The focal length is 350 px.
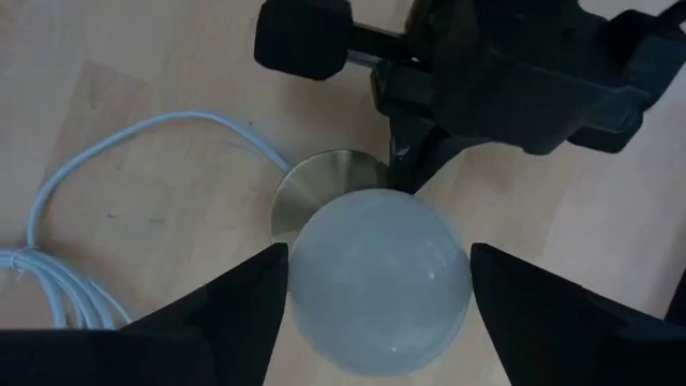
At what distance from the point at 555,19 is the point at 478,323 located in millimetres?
222

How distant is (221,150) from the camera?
0.232 m

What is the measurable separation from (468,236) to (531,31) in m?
0.179

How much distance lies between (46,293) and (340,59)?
0.777 feet

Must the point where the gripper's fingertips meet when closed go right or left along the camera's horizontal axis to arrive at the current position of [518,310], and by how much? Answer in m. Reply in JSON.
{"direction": "right", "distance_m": 0.029}

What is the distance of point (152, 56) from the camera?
222 mm

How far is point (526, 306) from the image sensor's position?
77 mm

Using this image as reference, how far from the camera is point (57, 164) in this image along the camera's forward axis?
0.219m

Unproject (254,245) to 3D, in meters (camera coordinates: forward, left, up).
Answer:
(0.239, 0.063, -0.034)

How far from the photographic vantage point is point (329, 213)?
4.36 inches

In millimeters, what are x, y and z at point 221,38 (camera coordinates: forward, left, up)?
(227, 82, 103)

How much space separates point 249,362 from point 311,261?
0.035m

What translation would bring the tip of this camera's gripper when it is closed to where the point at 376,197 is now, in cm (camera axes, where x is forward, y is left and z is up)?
(0.3, 0.1, 1.8)

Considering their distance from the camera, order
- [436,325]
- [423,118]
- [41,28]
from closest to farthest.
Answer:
[436,325] → [423,118] → [41,28]

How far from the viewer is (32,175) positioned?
0.218 metres

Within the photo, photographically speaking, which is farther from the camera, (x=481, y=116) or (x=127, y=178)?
(x=127, y=178)

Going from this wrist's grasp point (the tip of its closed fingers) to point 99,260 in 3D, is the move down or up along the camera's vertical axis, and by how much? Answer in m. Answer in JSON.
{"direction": "down", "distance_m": 0.024}

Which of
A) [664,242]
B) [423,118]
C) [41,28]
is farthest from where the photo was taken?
[664,242]

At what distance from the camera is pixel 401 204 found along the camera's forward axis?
112 mm

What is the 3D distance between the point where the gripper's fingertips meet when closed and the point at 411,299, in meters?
0.017

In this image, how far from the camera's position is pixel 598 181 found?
0.268m

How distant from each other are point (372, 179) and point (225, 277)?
6.34 inches

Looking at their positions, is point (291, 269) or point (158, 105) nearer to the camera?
point (291, 269)

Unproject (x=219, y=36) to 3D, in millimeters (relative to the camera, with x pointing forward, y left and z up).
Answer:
(226, 83, 103)

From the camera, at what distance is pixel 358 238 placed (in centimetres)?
10.3

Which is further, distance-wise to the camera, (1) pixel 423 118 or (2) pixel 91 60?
(2) pixel 91 60

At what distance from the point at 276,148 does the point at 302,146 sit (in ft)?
0.059
